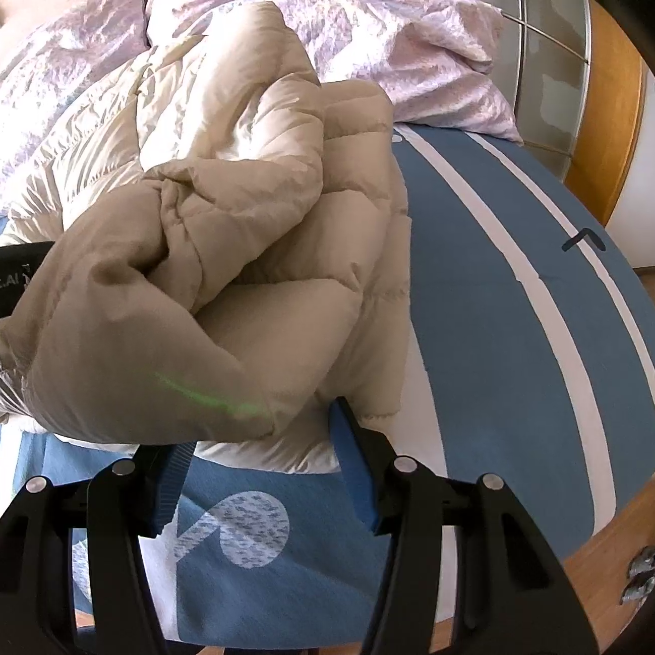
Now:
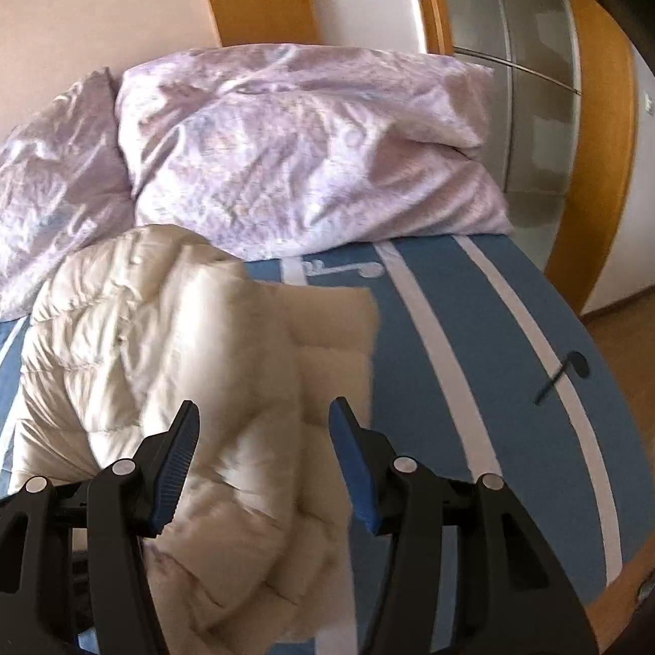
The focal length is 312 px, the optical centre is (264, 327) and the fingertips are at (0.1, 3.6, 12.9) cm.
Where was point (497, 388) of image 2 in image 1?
[526, 230]
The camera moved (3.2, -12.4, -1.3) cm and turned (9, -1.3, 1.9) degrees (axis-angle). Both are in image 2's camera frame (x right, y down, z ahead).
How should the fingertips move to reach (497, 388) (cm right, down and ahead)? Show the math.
In image 1: (526, 230)
Lens distortion: too large to triangulate
Estimated depth ≈ 22.8 cm
Right of the camera ≈ 21.8 cm
Down from the camera ≈ 5.7 cm
From the fingertips = (right, down, depth) − fingertips = (21.8, 5.7, 22.8) − (0.1, 3.6, 12.9) = (21.7, 2.1, 9.9) cm
Between the fingers? no
